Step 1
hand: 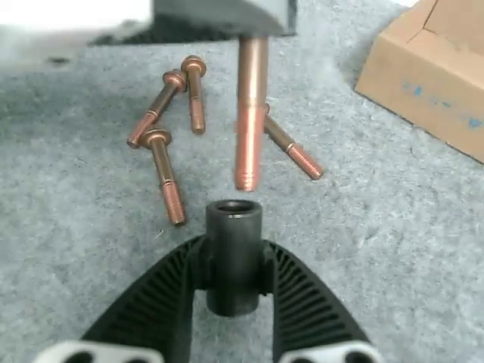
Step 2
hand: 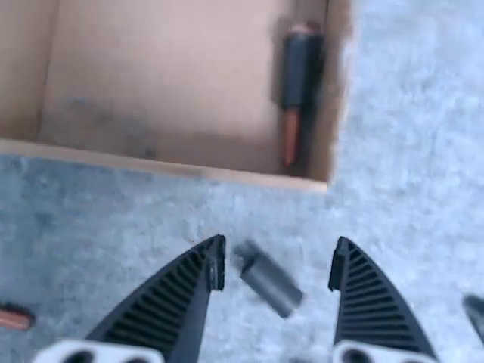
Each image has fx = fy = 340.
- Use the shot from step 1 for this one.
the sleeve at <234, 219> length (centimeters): 3.9
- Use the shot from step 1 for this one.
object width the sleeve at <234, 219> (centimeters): 1.8
